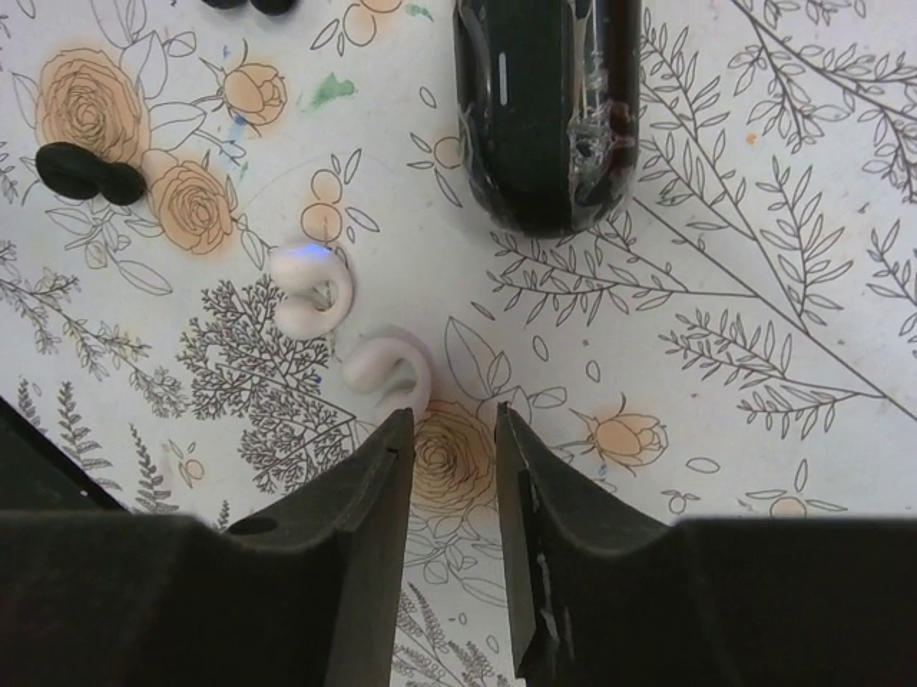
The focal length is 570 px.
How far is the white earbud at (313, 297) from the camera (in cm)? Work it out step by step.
True size ≈ 2.7 cm
Edges: (306, 243), (318, 336)
Size in pixels = √((318 - 306)² + (336 - 243)²) = 94 px
Distance = focal length · true size / size in pixels = 570 · 2.7 / 94 = 16.4 cm
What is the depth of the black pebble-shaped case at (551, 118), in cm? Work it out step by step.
True size ≈ 3.7 cm
Edges: (460, 118), (636, 118)
Size in pixels = 636 - 460 = 176 px
Distance = focal length · true size / size in pixels = 570 · 3.7 / 176 = 12.0 cm
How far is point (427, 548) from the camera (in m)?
0.183
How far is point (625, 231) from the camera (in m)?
0.141
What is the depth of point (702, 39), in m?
0.126
